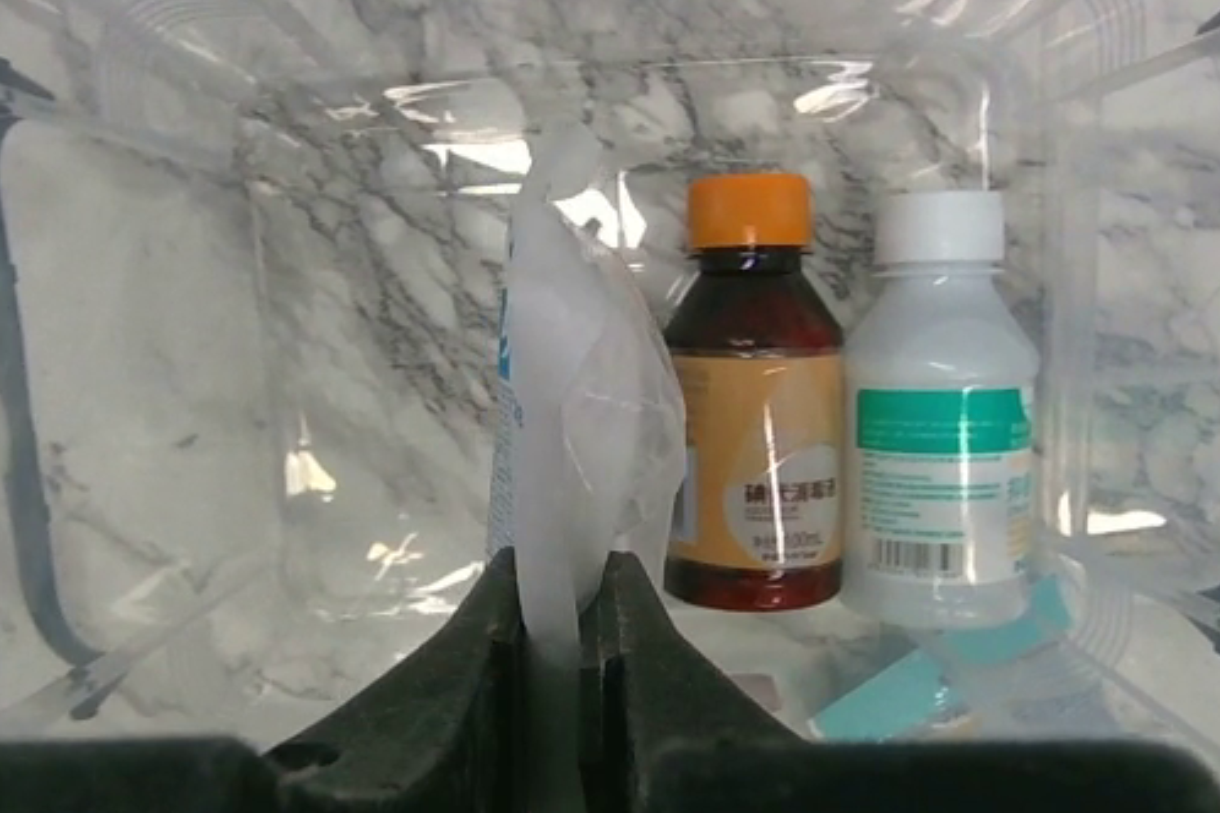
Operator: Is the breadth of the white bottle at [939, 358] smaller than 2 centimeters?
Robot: no
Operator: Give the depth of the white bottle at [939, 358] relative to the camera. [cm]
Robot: approx. 21.4 centimeters
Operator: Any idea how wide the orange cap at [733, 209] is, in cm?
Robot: approx. 1.6 centimeters
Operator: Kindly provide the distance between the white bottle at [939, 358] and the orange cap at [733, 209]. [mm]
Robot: approx. 57 millimeters
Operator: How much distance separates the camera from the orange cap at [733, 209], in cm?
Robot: approx. 21.5 centimeters
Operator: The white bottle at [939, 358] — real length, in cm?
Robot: approx. 9.9 centimeters
